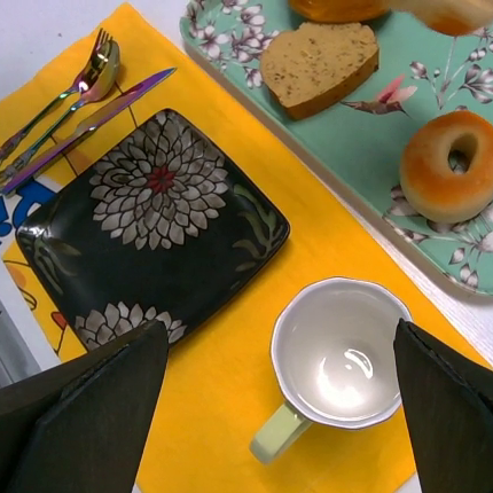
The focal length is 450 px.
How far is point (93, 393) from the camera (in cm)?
9.2
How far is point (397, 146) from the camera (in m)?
0.41
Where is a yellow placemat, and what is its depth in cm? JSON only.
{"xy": [220, 380], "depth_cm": 36.0}
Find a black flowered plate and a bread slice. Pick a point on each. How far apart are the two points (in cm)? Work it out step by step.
Black flowered plate: at (151, 224), depth ≈ 40.8 cm
Bread slice: at (317, 64), depth ≈ 42.0 cm
Offset in the image plane ≈ 21.4 cm
Depth offset = 42.0 − 40.8 = 1.2 cm
Straight-line distance = √(offset in the image plane² + depth offset²) = √(21.4² + 1.2²) = 21.4 cm
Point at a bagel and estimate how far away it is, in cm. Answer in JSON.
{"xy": [454, 164], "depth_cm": 38.6}
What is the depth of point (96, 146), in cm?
45.5
